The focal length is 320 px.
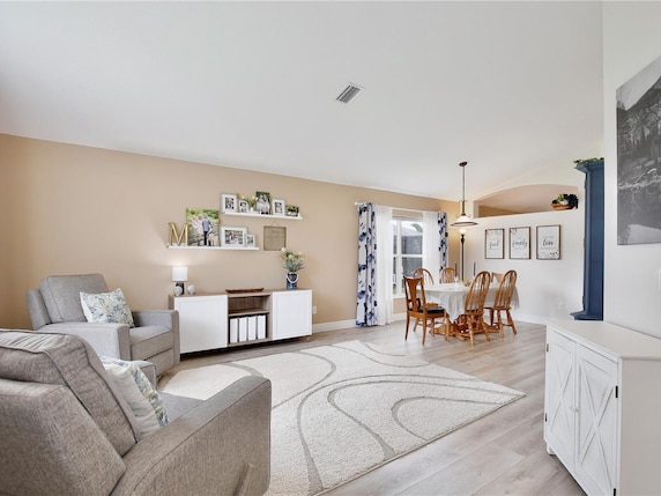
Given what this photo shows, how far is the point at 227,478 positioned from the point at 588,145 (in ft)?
20.2

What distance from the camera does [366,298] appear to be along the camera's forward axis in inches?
208

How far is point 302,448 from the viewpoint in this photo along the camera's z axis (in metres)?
1.96

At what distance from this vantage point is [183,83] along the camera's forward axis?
270cm

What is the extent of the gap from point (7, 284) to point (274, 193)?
116 inches

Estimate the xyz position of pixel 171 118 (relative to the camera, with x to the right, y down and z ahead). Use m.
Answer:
(-1.55, -1.27, 3.17)

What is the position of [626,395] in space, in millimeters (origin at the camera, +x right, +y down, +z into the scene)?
(1222, 610, 1298)

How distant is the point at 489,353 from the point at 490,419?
1.74m

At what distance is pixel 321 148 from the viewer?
404 centimetres

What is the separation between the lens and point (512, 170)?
5.49 meters

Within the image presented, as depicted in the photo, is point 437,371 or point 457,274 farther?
point 457,274

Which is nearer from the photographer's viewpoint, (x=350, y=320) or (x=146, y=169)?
(x=146, y=169)

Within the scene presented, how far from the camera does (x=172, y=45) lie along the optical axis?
2310 millimetres

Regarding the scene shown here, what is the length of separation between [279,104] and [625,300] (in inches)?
119

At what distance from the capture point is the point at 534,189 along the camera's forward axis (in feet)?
20.2

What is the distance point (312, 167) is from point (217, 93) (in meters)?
1.85

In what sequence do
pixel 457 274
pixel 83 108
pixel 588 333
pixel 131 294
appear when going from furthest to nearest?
pixel 457 274 > pixel 131 294 > pixel 83 108 > pixel 588 333

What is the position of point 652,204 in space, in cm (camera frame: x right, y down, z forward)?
(159, -22, 155)

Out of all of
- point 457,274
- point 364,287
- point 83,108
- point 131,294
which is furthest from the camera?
point 457,274

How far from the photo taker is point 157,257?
384 centimetres

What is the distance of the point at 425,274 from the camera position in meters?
6.06

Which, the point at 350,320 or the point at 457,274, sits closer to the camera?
the point at 350,320

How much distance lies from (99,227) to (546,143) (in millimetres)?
5890
